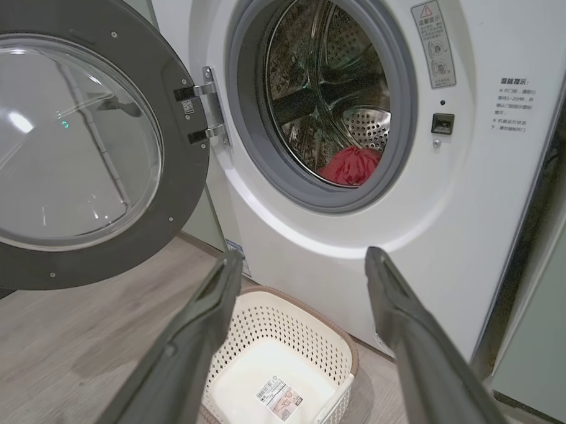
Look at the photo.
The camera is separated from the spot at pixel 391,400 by twenty-one inches.
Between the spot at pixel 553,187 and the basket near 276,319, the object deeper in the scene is the basket near 276,319.
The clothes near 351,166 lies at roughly twenty-four inches from the camera.
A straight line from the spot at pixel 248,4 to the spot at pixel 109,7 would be seven inches long.
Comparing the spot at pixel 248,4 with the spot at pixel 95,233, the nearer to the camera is the spot at pixel 248,4.
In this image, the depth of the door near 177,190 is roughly twenty-two inches.
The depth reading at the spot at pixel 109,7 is sixteen inches.
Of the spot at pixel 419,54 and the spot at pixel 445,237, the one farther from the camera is the spot at pixel 445,237.
